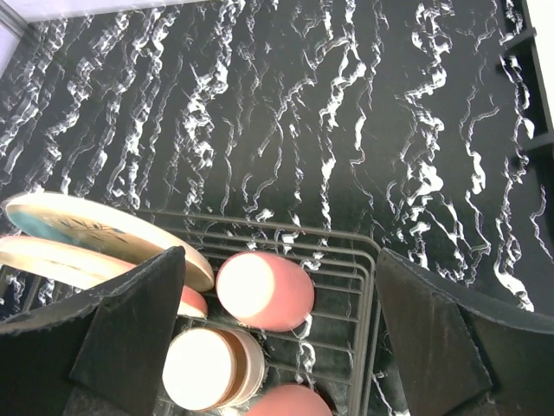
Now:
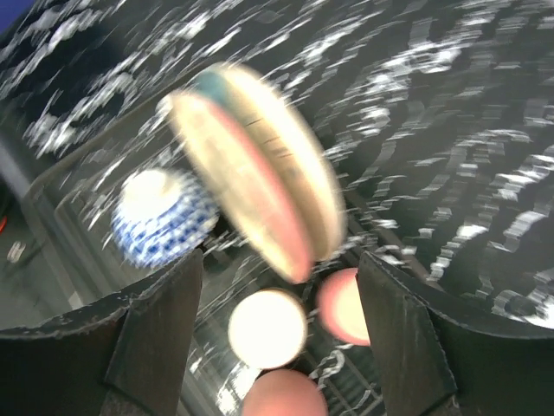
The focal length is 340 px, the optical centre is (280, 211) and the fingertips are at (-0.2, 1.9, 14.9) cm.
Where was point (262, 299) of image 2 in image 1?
[190, 340]
